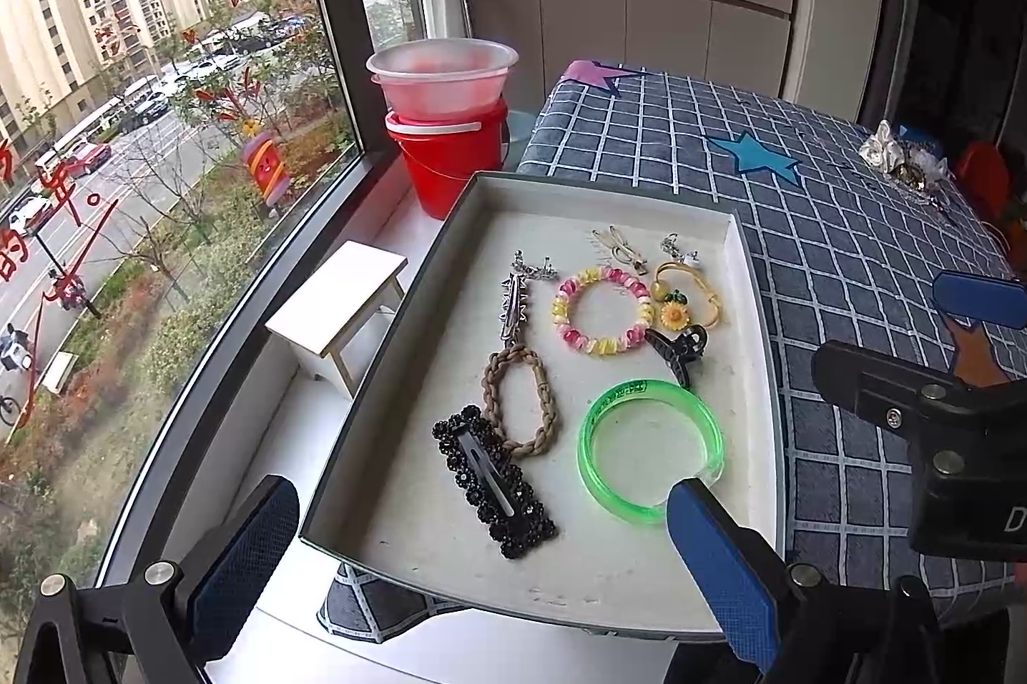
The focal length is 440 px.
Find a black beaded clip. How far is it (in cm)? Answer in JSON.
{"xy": [493, 484], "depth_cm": 20.4}
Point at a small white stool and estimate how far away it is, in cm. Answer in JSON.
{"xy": [354, 285], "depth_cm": 86.1}
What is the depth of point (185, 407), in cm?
73.0
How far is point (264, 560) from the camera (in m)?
0.08
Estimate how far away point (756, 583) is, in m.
0.06
